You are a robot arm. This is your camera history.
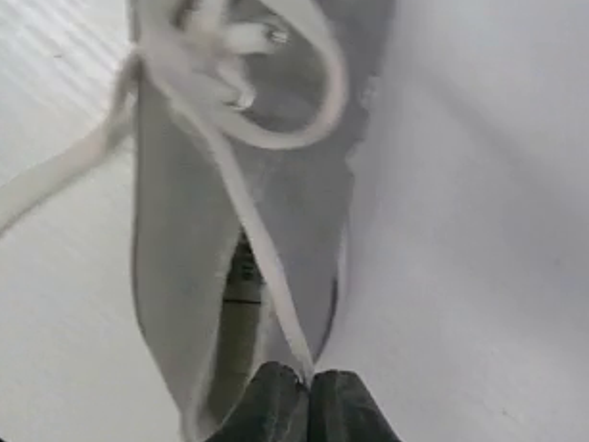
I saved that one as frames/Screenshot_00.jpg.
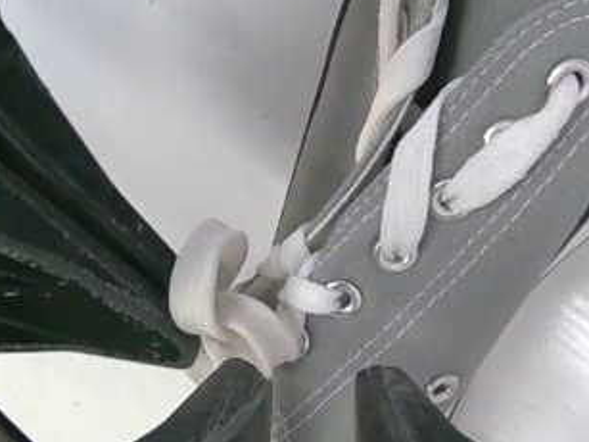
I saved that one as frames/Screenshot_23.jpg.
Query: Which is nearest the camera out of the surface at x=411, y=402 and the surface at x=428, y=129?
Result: the surface at x=411, y=402
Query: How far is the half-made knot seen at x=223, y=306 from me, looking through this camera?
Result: ~18.1cm
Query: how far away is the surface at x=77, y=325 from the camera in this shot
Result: ~18.4cm
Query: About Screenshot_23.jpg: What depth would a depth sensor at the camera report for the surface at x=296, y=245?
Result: ~19.0cm
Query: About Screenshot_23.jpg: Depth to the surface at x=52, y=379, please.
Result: ~33.8cm
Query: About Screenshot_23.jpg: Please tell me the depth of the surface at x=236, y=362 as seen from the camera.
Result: ~14.3cm
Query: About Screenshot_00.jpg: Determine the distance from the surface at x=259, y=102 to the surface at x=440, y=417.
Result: ~14.8cm
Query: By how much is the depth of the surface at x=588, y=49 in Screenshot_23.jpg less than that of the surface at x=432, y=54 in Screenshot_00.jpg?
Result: 8.9cm
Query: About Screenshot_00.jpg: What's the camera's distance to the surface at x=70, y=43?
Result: ~26.0cm
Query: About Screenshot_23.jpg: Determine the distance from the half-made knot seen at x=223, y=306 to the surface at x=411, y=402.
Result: ~7.2cm
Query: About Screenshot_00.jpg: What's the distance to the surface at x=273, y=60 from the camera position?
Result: ~19.0cm
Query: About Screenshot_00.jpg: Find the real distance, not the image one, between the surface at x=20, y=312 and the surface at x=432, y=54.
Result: ~16.3cm
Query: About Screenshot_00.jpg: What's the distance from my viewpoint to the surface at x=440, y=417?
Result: ~28.9cm
